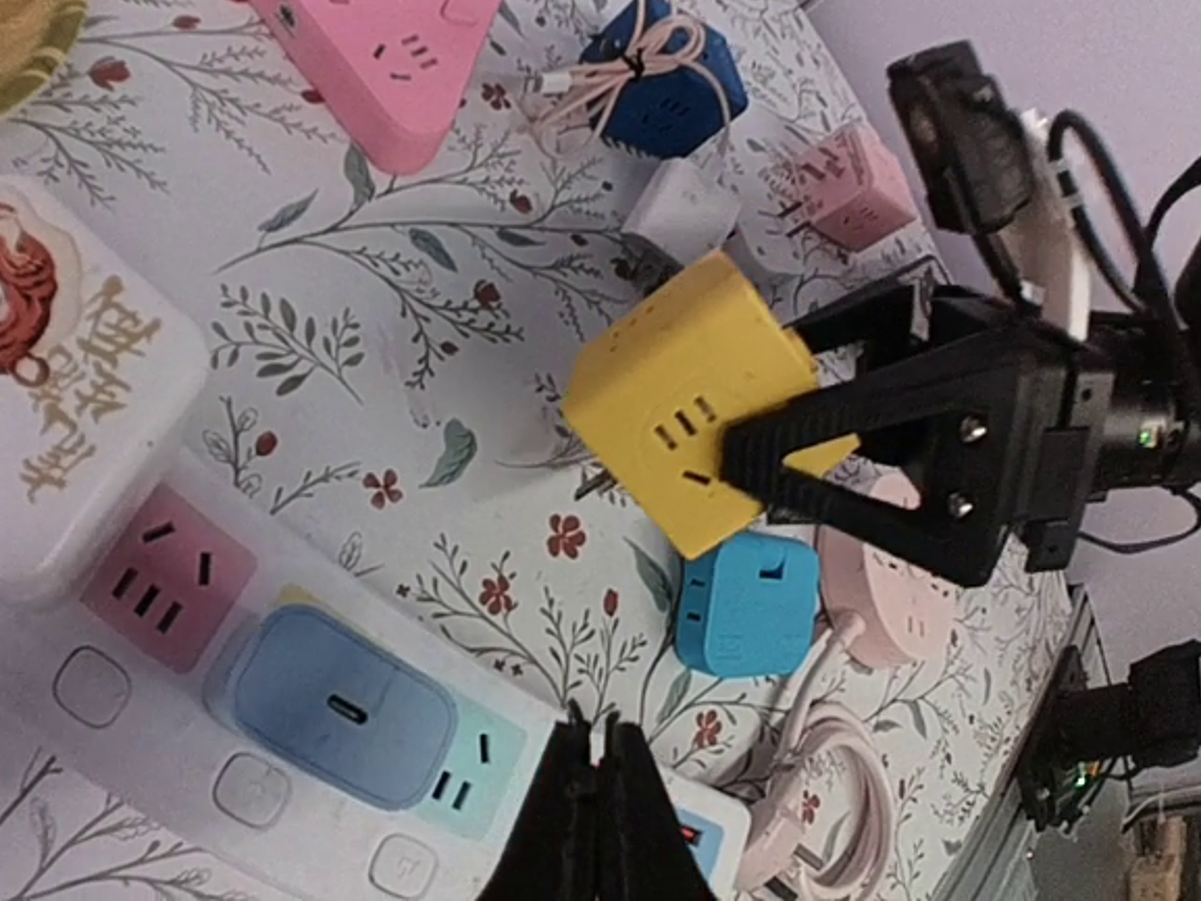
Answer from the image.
Moving your eyes downward from the top of the picture, which do you hit first: the blue plug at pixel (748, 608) or the white adapter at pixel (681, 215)? The white adapter
After a quarter turn clockwise of the image, which of the blue plug or the white adapter lies closer to the left edge? The blue plug
